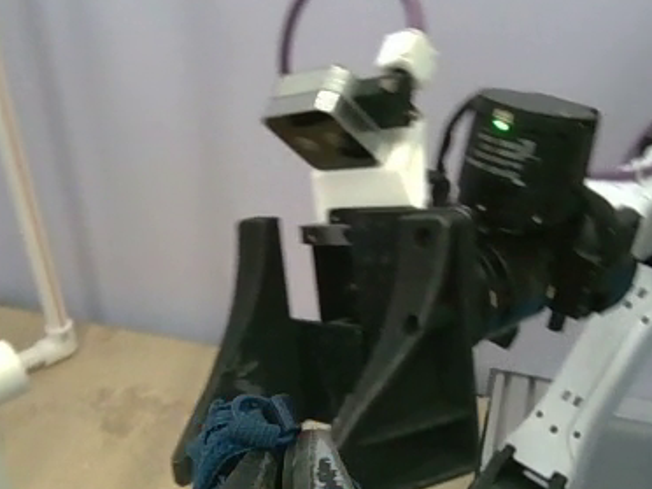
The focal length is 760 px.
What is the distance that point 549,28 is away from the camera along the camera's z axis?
27.95 inches

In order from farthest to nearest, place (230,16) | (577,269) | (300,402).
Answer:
(230,16)
(577,269)
(300,402)

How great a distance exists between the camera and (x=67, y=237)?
3.304 ft

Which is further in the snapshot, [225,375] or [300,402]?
[300,402]

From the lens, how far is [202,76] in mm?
837

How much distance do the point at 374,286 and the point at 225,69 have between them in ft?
1.848

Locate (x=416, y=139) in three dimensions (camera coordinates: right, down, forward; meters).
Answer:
(0.037, -0.043, 0.317)

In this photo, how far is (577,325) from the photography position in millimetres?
848

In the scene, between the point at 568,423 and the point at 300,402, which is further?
the point at 568,423

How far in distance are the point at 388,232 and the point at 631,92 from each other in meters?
0.509

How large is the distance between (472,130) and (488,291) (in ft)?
0.247

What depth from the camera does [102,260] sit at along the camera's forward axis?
1.011 m

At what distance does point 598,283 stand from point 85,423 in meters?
0.648

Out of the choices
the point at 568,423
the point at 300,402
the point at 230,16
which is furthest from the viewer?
the point at 230,16

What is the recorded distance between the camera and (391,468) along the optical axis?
27.2 centimetres

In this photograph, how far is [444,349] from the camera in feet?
0.929

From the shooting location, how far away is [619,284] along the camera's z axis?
40.5 cm

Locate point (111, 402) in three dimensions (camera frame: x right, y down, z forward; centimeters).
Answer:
(-25.5, 18.7, 88.1)

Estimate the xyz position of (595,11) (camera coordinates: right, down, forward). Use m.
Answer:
(0.241, -0.207, 0.692)

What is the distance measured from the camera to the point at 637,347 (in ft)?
1.891

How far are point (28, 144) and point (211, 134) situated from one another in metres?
0.252

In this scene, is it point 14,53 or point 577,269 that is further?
point 14,53

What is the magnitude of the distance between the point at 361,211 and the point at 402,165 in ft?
0.086
